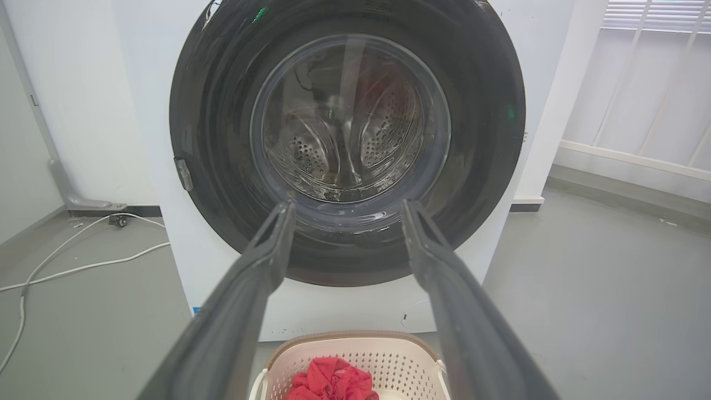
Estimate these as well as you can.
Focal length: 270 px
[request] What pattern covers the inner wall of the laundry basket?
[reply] It is covered in rows of small holes.
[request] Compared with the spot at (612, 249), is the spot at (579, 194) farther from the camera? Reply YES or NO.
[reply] YES
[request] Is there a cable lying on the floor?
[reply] Yes, on the left side.
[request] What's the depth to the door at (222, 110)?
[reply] 367 mm
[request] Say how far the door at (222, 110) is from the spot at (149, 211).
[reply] 975 mm
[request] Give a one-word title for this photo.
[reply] Laundry
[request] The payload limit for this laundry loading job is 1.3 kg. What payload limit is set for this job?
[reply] 1.3 kg
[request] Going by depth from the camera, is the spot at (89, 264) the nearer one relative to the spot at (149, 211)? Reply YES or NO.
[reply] YES
